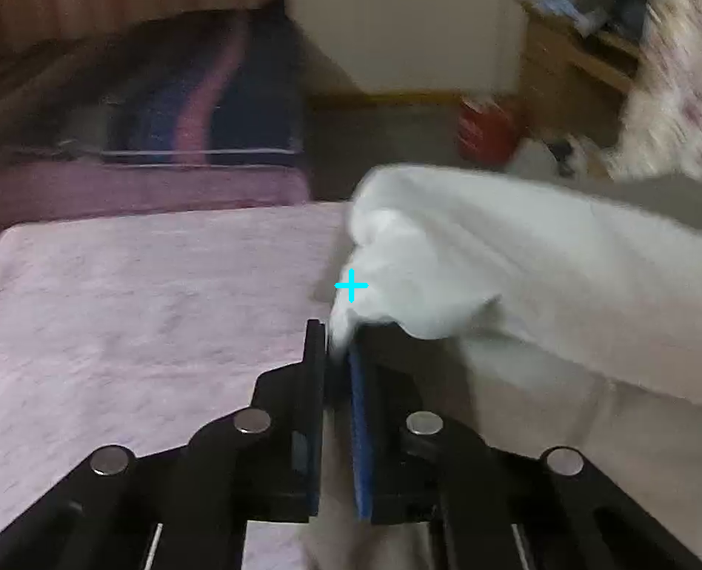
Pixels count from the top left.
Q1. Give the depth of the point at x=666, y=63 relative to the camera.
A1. Approx. 42.5cm

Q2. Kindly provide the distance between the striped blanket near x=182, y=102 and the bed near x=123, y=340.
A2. Approx. 108.6cm

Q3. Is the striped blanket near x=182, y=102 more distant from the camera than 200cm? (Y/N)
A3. N

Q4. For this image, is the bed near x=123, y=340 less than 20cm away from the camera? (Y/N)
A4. N

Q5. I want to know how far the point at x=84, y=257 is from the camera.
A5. Approx. 35.6cm

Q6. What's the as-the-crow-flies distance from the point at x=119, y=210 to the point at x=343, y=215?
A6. Approx. 102.4cm

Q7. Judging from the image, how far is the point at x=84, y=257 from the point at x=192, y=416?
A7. Approx. 20.2cm

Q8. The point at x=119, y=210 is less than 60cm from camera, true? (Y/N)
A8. N

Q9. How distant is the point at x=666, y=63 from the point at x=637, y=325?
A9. Approx. 48.3cm

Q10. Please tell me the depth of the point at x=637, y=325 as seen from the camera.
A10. Approx. 15.9cm

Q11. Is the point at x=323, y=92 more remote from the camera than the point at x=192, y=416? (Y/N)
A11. Y

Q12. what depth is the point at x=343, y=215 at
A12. Approx. 40.0cm

